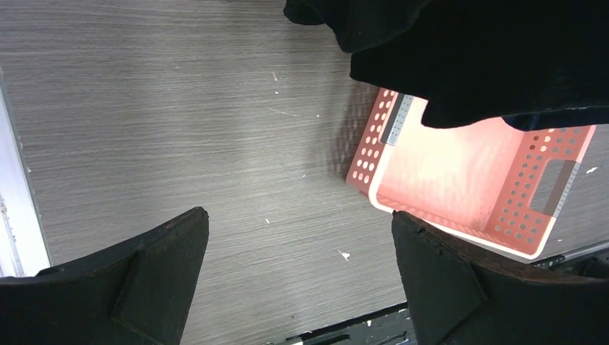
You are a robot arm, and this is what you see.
The spot at (265, 252) sits 377 mm from the camera.
The estimated depth of the spot at (14, 100) from the camera is 272 mm.
From the viewpoint of this photo, the spot at (242, 68) is 329 mm away.
In terms of distance to the camera, between the spot at (246, 210) and the spot at (573, 250) the larger belongs to the spot at (573, 250).
From the viewpoint of this photo, the spot at (559, 254) is 567 mm away.
Judging by eye, the spot at (281, 49) is 338 mm from the camera.
The real-world distance between the spot at (265, 252) and the spot at (14, 100) is approximately 284 mm.
The spot at (281, 49) and the spot at (559, 254) sit about 616 mm from each other.
